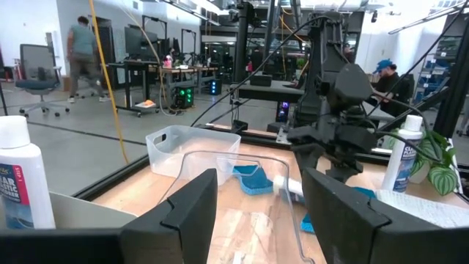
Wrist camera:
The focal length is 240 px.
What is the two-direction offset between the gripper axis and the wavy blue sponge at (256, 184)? It's 3.2 cm right and 21.7 cm down in the gripper's frame.
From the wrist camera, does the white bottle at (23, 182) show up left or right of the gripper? Left, as far as I can tell.
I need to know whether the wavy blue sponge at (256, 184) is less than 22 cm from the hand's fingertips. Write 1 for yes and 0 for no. 0
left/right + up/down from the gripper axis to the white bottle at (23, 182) Aligning the claw with the white bottle at (23, 182) in the gripper's own frame takes 22.7 cm left and 7.3 cm down.
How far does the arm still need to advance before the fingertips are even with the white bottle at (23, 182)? Around 11.0 cm to go.
